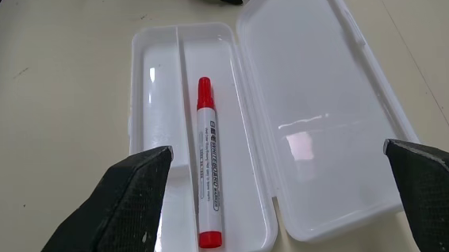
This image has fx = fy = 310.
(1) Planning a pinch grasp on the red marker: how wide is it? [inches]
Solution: 0.6 in
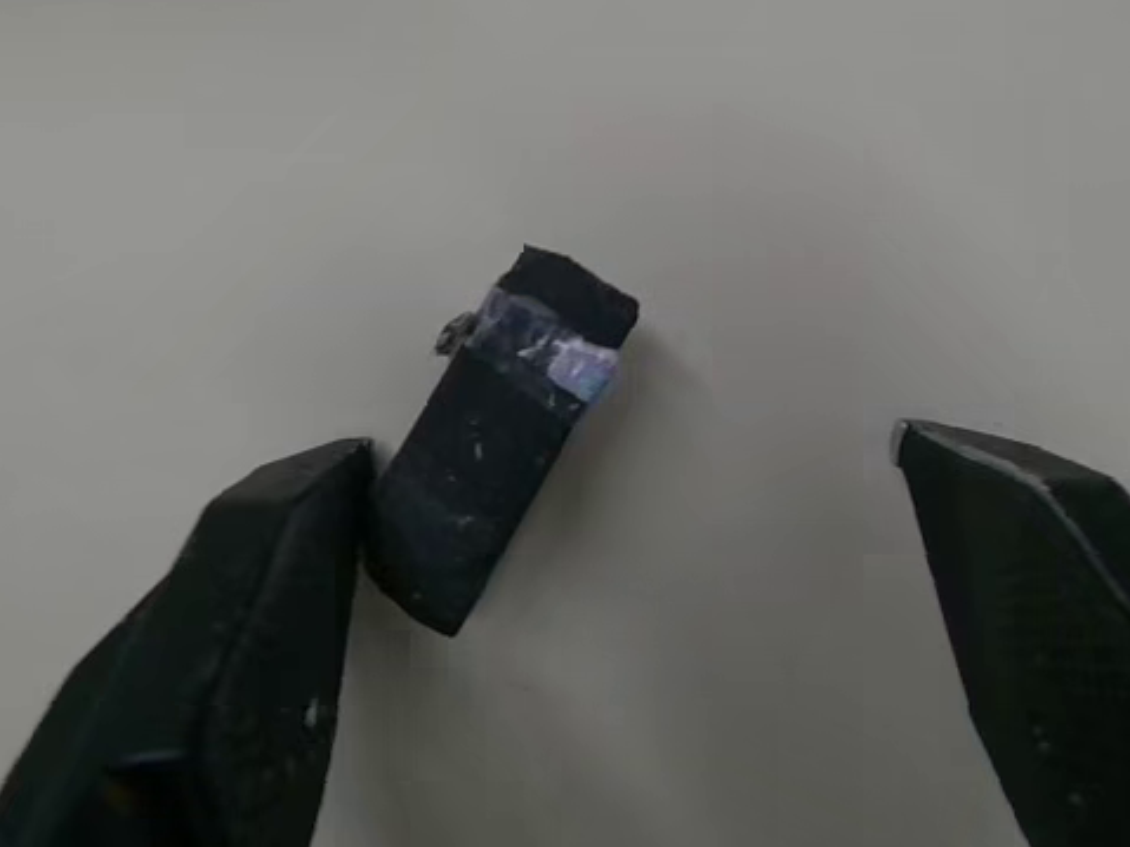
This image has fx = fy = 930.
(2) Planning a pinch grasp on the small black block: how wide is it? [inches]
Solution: 0.6 in
